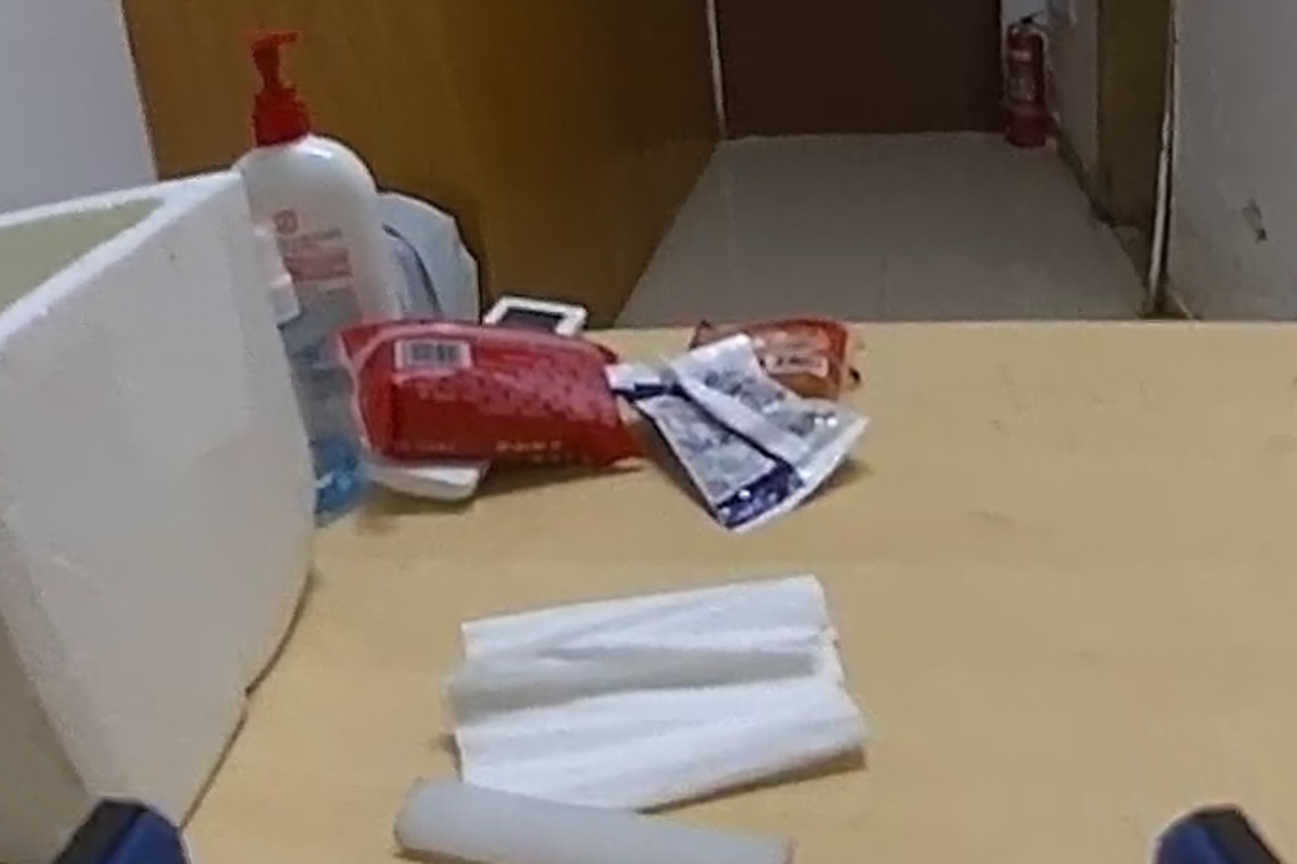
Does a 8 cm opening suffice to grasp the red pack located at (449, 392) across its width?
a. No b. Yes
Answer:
b
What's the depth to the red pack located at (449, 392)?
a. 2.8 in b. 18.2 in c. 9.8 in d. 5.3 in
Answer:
b
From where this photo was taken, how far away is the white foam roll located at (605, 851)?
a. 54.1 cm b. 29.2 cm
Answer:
b
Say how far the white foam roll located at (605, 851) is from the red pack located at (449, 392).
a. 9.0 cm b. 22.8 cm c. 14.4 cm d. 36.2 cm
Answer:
b
